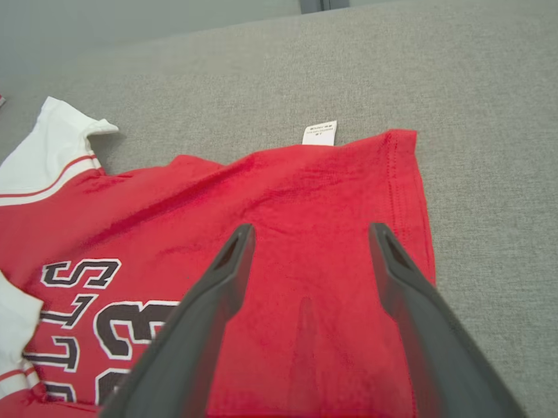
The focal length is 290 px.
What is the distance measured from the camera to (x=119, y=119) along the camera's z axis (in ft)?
0.998

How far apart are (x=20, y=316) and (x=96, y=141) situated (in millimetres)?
168

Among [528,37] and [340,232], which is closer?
[340,232]

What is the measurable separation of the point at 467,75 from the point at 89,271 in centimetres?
34.7

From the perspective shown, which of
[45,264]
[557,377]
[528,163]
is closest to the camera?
[557,377]

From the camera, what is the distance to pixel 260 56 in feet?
0.992

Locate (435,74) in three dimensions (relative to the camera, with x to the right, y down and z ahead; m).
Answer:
(0.136, -0.118, 0.237)

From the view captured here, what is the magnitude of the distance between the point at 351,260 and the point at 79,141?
0.258m

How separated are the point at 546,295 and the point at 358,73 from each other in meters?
0.220

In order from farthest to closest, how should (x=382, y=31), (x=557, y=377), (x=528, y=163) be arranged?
1. (x=382, y=31)
2. (x=528, y=163)
3. (x=557, y=377)

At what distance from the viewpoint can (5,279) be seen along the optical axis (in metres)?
0.234

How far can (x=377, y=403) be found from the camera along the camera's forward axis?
147mm

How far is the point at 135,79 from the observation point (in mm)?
336

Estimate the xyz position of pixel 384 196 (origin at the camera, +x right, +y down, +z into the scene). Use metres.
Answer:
(0.072, -0.008, 0.191)

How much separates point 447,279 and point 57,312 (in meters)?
0.277

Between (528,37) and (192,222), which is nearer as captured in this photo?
(192,222)

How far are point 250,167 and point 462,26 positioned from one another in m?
0.252

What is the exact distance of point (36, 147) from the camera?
305 millimetres

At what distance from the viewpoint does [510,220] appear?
172 mm

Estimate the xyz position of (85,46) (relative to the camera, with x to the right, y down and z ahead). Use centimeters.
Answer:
(-52.1, -43.9, 78.4)

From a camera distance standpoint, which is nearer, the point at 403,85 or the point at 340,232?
the point at 340,232

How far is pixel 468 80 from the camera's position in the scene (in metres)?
0.226

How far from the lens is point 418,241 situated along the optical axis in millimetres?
175
